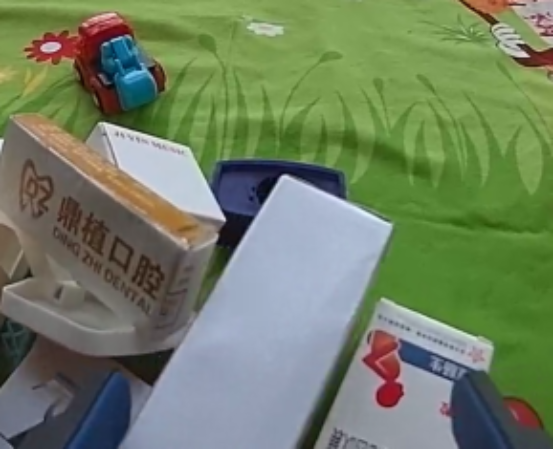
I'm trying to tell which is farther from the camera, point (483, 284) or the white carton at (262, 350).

point (483, 284)

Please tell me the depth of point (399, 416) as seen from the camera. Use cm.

13.5 centimeters

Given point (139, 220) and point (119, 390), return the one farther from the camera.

point (139, 220)

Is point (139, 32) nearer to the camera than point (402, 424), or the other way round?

point (402, 424)

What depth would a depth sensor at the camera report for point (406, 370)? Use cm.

14.2 centimeters

